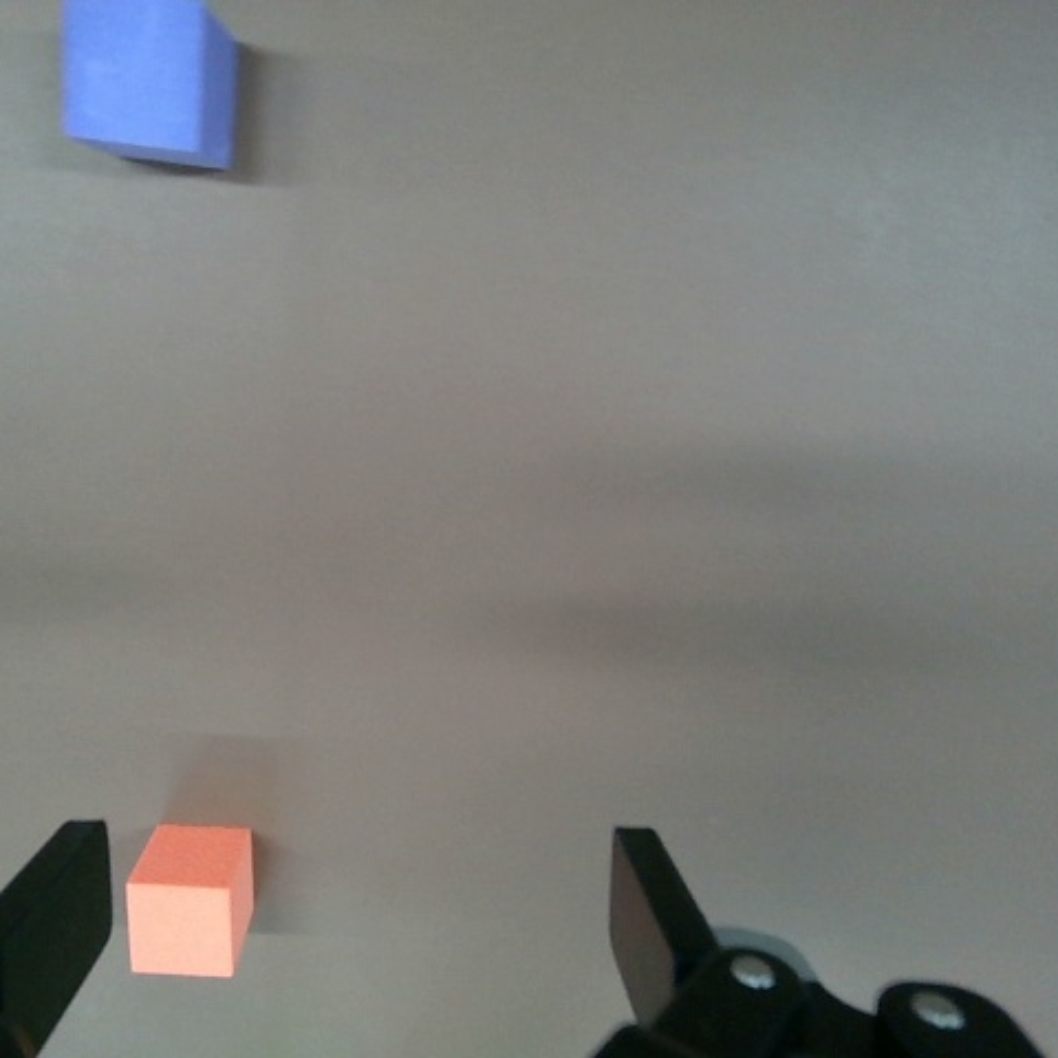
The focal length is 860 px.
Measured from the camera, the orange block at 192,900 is 19 inches away.
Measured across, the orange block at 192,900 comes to 3 inches.
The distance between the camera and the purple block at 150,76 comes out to 14 inches.
